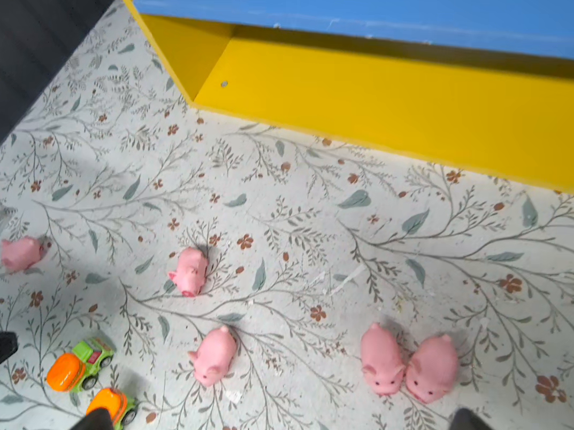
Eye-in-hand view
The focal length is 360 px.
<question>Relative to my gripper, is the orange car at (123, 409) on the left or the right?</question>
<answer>left</answer>
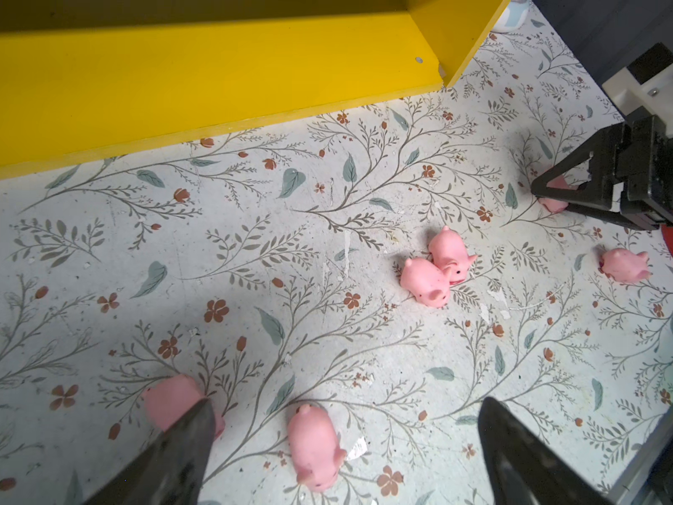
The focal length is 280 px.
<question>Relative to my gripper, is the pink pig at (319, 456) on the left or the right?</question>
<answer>left</answer>
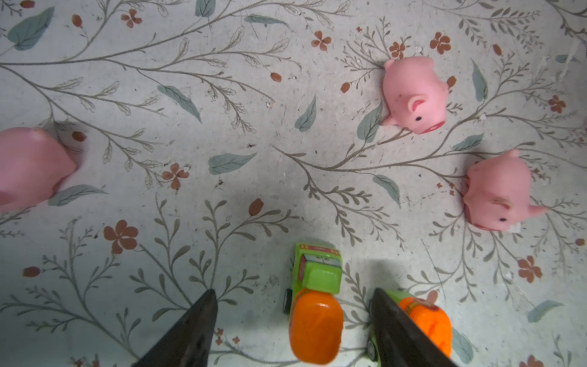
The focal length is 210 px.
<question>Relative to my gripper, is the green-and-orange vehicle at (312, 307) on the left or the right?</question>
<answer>right</answer>
